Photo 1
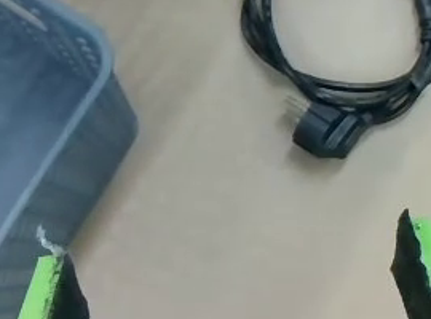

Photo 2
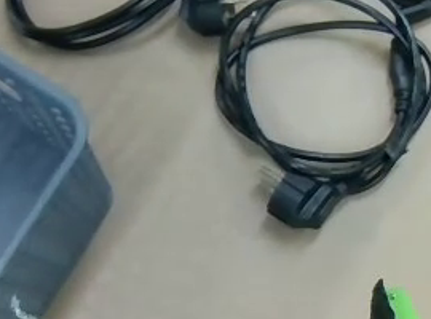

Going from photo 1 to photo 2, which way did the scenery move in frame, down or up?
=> down
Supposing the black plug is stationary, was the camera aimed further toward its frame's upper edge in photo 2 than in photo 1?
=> yes
